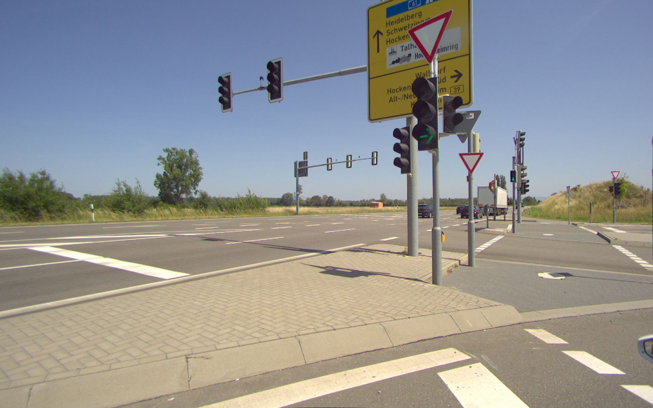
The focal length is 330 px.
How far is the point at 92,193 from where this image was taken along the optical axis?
24.6 meters

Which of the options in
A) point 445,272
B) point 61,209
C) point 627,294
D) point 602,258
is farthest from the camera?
point 61,209

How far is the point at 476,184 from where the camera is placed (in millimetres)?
46881

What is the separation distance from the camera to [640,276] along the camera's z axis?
6.98m

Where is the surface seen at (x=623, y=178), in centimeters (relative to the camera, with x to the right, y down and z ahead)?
(4194, -385, 4762)

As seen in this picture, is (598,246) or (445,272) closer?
(445,272)

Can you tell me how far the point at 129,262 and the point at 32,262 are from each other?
1.91m

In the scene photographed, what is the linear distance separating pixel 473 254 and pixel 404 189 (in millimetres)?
3178

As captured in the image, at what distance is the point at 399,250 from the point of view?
886cm

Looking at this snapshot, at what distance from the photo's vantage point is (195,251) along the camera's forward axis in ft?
29.5

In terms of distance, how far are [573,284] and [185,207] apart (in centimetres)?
2816

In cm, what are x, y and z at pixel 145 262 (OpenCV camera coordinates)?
(-408, 119, 744)

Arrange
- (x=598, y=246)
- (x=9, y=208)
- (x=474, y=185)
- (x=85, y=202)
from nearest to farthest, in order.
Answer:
(x=598, y=246) → (x=9, y=208) → (x=85, y=202) → (x=474, y=185)

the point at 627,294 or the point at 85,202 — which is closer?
the point at 627,294

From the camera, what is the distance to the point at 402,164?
849 cm

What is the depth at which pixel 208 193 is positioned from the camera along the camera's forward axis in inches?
1264

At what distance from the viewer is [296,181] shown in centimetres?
3924

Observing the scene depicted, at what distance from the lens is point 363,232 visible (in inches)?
604

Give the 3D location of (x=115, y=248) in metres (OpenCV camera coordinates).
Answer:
(-5.88, 1.11, 9.20)

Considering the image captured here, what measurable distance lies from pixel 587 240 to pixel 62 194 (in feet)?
96.9

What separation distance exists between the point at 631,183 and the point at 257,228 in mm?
54069

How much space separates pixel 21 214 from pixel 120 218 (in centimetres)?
499

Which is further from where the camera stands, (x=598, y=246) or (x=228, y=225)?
(x=228, y=225)
